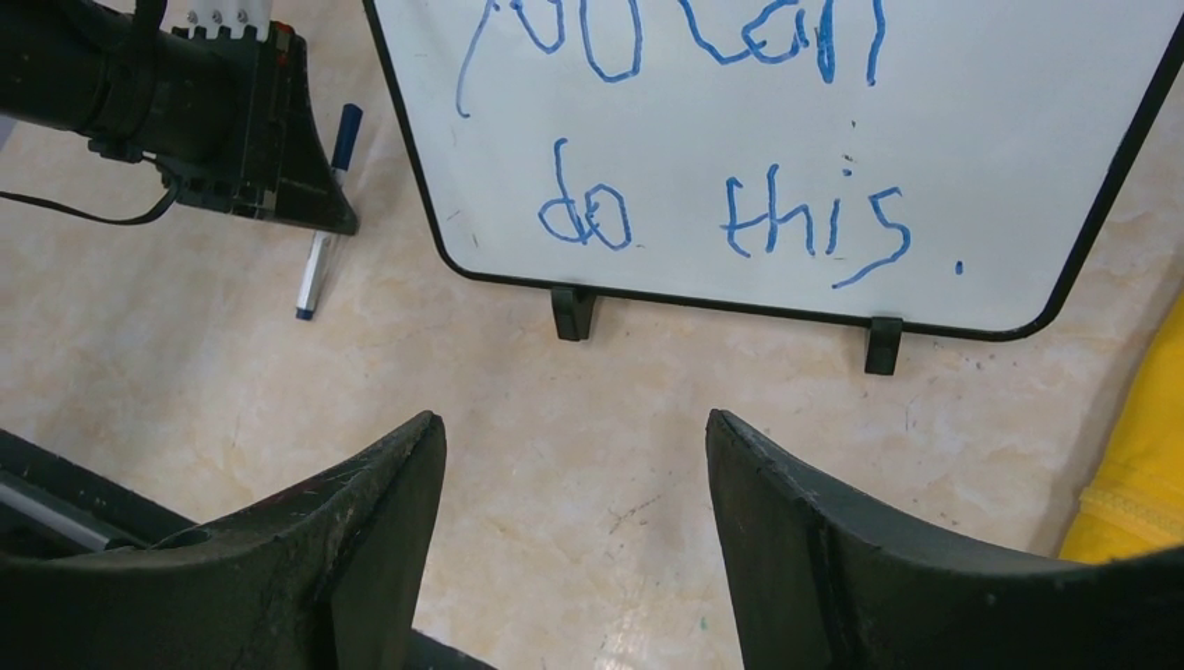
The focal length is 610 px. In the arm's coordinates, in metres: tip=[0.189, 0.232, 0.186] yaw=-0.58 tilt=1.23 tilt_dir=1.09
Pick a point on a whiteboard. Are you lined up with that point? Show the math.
Whiteboard: pixel (845, 161)
Going straight down, the gripper lands at: (668, 492)
Gap right in the image: about 0.087 m
Gap up in the image: about 0.116 m
Image right, in the arm's axes = (cos(yaw), sin(yaw)) = (cos(-0.58), sin(-0.58)) = (0.836, -0.548)
Image up, in the arm's axes = (-sin(yaw), cos(yaw)) = (0.548, 0.836)
Move = gap right * image right + gap up * image up = 0.087 * (0.836, -0.548) + 0.116 * (0.548, 0.836) = (0.136, 0.049) m
New position = tip + move = (0.189, 0.232) + (0.136, 0.049) = (0.325, 0.281) m
Length of the move = sqrt(0.136^2 + 0.049^2) = 0.145 m
Lined up (within 0.02 m)? 0.145 >= 0.02, so no
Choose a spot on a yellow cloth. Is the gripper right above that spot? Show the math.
Yellow cloth: pixel (1128, 522)
Going straight down, the gripper lands at: (668, 492)
Gap right in the image: about 0.183 m
Gap up in the image: about -0.019 m
Image right, in the arm's axes = (cos(yaw), sin(yaw)) = (cos(-0.58), sin(-0.58)) = (0.836, -0.548)
Image up, in the arm's axes = (-sin(yaw), cos(yaw)) = (0.548, 0.836)
Move = gap right * image right + gap up * image up = 0.183 * (0.836, -0.548) + (-0.019) * (0.548, 0.836) = (0.143, -0.116) m
New position = tip + move = (0.189, 0.232) + (0.143, -0.116) = (0.332, 0.116) m
Length of the move = sqrt(0.143^2 + (-0.116)^2) = 0.184 m
Lined up (within 0.02 m)? 0.184 >= 0.02, so no
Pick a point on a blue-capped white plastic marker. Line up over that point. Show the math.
Blue-capped white plastic marker: pixel (351, 112)
Going straight down, the gripper lands at: (668, 492)
Gap right in the image: about -0.202 m
Gap up in the image: about 0.254 m
Image right, in the arm's axes = (cos(yaw), sin(yaw)) = (cos(-0.58), sin(-0.58)) = (0.836, -0.548)
Image up, in the arm's axes = (-sin(yaw), cos(yaw)) = (0.548, 0.836)
Move = gap right * image right + gap up * image up = -0.202 * (0.836, -0.548) + 0.254 * (0.548, 0.836) = (-0.030, 0.323) m
New position = tip + move = (0.189, 0.232) + (-0.030, 0.323) = (0.159, 0.555) m
Length of the move = sqrt((-0.030)^2 + 0.323^2) = 0.324 m
Lined up before moving (within 0.02 m)? 0.324 >= 0.02, so no
